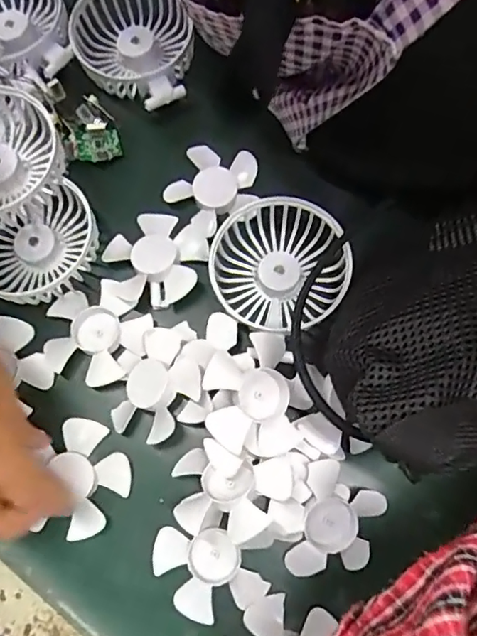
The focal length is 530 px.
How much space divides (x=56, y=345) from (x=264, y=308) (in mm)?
142

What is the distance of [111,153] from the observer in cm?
39.3

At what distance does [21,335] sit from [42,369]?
0.028 meters

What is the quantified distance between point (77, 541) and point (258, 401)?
0.462 ft

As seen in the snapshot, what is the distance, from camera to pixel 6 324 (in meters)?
0.359

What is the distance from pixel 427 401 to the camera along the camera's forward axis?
0.736 feet

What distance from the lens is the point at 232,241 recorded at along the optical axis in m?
0.373

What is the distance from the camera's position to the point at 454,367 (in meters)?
0.230

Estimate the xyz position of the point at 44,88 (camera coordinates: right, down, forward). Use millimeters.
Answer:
(-137, -162, 382)

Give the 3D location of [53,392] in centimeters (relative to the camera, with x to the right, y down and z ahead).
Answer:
(-12.3, 5.0, 35.3)

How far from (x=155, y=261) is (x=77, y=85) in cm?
15.2

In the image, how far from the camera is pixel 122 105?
1.324 feet

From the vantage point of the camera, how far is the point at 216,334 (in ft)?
1.141

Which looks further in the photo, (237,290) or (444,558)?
(237,290)

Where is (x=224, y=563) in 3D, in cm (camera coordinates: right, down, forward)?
(-0.8, 15.4, 32.9)

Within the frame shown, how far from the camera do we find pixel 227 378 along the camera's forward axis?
30.6 centimetres

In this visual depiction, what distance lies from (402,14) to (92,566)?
0.331 meters

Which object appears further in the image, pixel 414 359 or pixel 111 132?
pixel 111 132

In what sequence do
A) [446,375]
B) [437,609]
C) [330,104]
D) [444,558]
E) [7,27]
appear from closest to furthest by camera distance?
1. [437,609]
2. [444,558]
3. [446,375]
4. [330,104]
5. [7,27]

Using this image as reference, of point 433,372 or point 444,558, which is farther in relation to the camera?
point 433,372

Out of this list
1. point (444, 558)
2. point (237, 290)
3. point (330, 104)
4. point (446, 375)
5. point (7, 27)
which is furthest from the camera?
point (7, 27)

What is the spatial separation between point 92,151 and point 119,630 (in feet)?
1.040

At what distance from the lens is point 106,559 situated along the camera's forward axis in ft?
1.050
